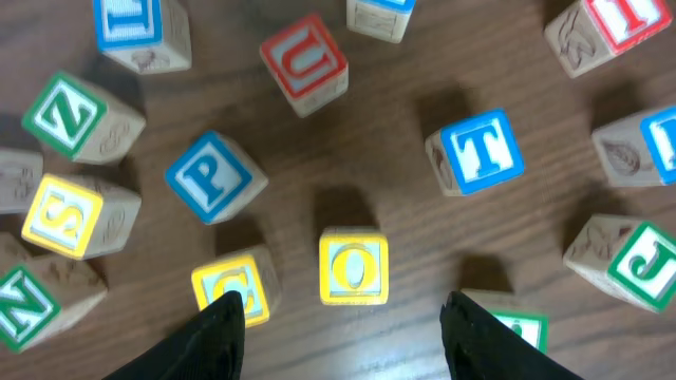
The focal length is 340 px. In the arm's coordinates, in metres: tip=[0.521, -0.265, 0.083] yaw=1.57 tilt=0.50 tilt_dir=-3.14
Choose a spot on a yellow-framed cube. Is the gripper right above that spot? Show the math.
Yellow-framed cube: at (353, 247)
Spot straight below the gripper: (338, 273)
Error right in the picture ≈ 0.006 m
Error up in the picture ≈ 0.011 m
Picture right, in the arm's axes = (cos(yaw), sin(yaw)) = (cos(1.57), sin(1.57)) = (0.001, 1.000)
Picture up, in the arm's axes = (-sin(yaw), cos(yaw)) = (-1.000, 0.001)
Move = error right * picture right + error up * picture up = 0.006 * (0.001, 1.000) + 0.011 * (-1.000, 0.001) = (-0.011, 0.006) m
New position = tip + move = (0.521, -0.265) + (-0.011, 0.006) = (0.510, -0.259) m
Distance to move = sqrt((-0.011)^2 + 0.006^2) = 0.013 m
Lined up (within 0.02 m)? 0.013 < 0.02, so yes
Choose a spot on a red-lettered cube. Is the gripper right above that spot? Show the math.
Red-lettered cube: at (303, 58)
Spot straight below the gripper: (338, 273)
Error right in the picture ≈ -0.017 m
Error up in the picture ≈ 0.094 m
Picture right, in the arm's axes = (cos(yaw), sin(yaw)) = (cos(1.57), sin(1.57)) = (0.001, 1.000)
Picture up, in the arm's axes = (-sin(yaw), cos(yaw)) = (-1.000, 0.001)
Move = error right * picture right + error up * picture up = -0.017 * (0.001, 1.000) + 0.094 * (-1.000, 0.001) = (-0.094, -0.017) m
New position = tip + move = (0.521, -0.265) + (-0.094, -0.017) = (0.427, -0.282) m
Distance to move = sqrt((-0.094)^2 + (-0.017)^2) = 0.096 m
Lined up (within 0.02 m)? 0.096 >= 0.02, so no
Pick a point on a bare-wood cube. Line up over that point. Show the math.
Bare-wood cube: at (19, 162)
Spot straight below the gripper: (338, 273)
Error right in the picture ≈ -0.159 m
Error up in the picture ≈ 0.048 m
Picture right, in the arm's axes = (cos(yaw), sin(yaw)) = (cos(1.57), sin(1.57)) = (0.001, 1.000)
Picture up, in the arm's axes = (-sin(yaw), cos(yaw)) = (-1.000, 0.001)
Move = error right * picture right + error up * picture up = -0.159 * (0.001, 1.000) + 0.048 * (-1.000, 0.001) = (-0.048, -0.159) m
New position = tip + move = (0.521, -0.265) + (-0.048, -0.159) = (0.473, -0.424) m
Distance to move = sqrt((-0.048)^2 + (-0.159)^2) = 0.166 m
Already lined up (within 0.02 m)? 0.166 >= 0.02, so no
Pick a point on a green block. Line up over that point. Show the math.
Green block: at (64, 115)
Spot straight below the gripper: (338, 273)
Error right in the picture ≈ -0.124 m
Error up in the picture ≈ 0.068 m
Picture right, in the arm's axes = (cos(yaw), sin(yaw)) = (cos(1.57), sin(1.57)) = (0.001, 1.000)
Picture up, in the arm's axes = (-sin(yaw), cos(yaw)) = (-1.000, 0.001)
Move = error right * picture right + error up * picture up = -0.124 * (0.001, 1.000) + 0.068 * (-1.000, 0.001) = (-0.068, -0.124) m
New position = tip + move = (0.521, -0.265) + (-0.068, -0.124) = (0.453, -0.389) m
Distance to move = sqrt((-0.068)^2 + (-0.124)^2) = 0.141 m
Already lined up (within 0.02 m)? 0.141 >= 0.02, so no
